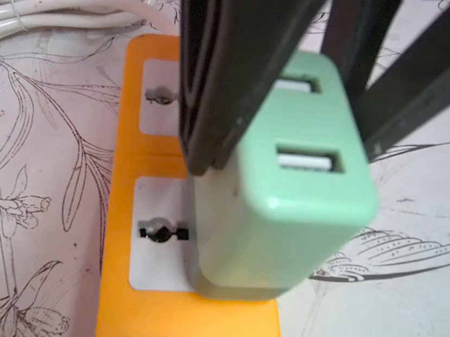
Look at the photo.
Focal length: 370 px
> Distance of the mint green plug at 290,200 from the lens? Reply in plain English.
Looking through the camera, the mint green plug at 290,200 is about 0.061 meters away.
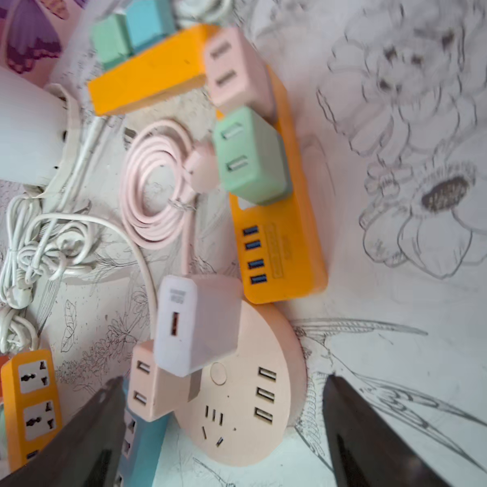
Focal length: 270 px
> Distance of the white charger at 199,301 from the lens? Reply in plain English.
Looking through the camera, the white charger at 199,301 is about 0.153 meters away.
